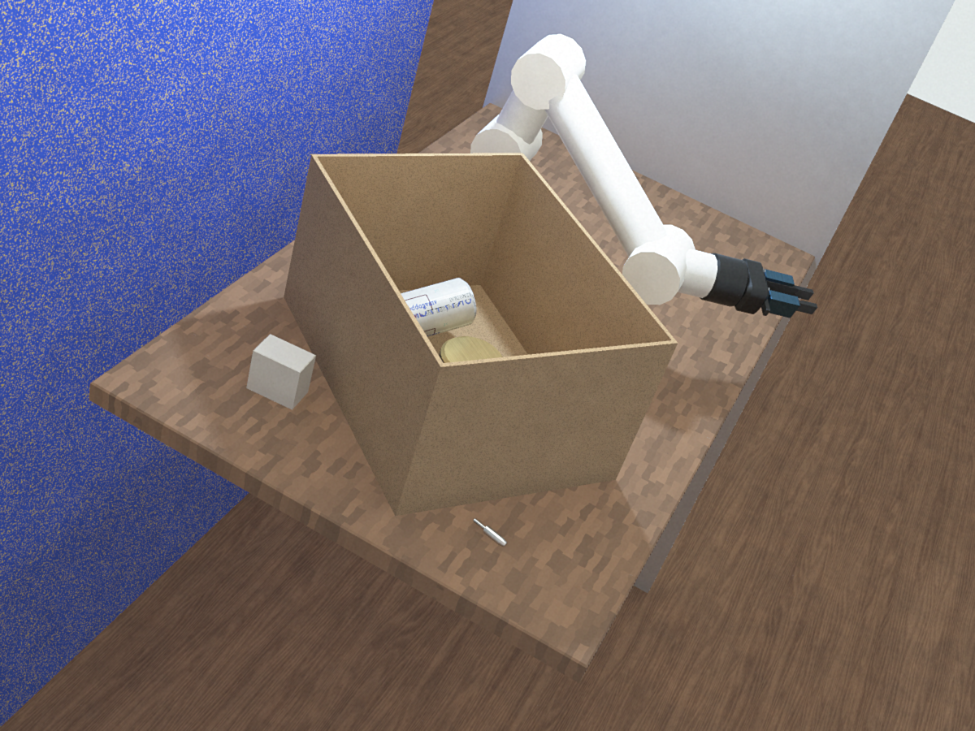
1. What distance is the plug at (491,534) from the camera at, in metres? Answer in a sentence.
The distance from the camera to the plug at (491,534) comes out to 1.36 m.
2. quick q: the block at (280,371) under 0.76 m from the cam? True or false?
False
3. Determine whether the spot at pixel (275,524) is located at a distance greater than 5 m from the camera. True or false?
False
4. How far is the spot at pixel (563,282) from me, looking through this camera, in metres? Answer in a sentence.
The distance from the camera to the spot at pixel (563,282) is 1.55 m.
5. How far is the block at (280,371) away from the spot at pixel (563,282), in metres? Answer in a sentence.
The block at (280,371) and the spot at pixel (563,282) are 0.38 m apart.
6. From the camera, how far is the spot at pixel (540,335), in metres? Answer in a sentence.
By my estimate, the spot at pixel (540,335) is 1.61 m from the camera.
